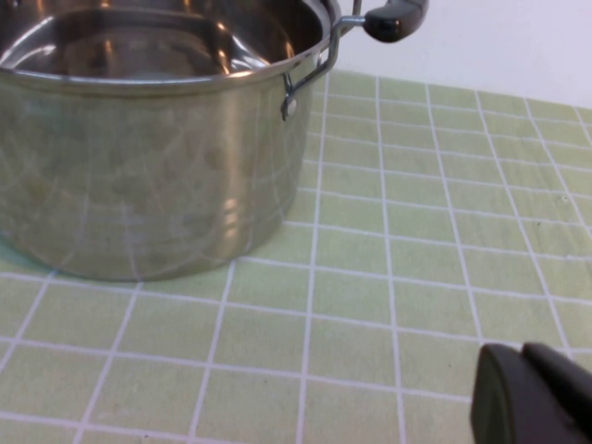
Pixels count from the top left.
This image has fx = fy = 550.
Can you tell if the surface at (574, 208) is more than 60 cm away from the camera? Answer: Nope
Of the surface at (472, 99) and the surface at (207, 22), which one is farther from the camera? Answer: The surface at (472, 99)
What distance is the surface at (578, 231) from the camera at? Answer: Roughly 42.0 cm
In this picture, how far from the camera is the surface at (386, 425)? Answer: Roughly 28.0 cm
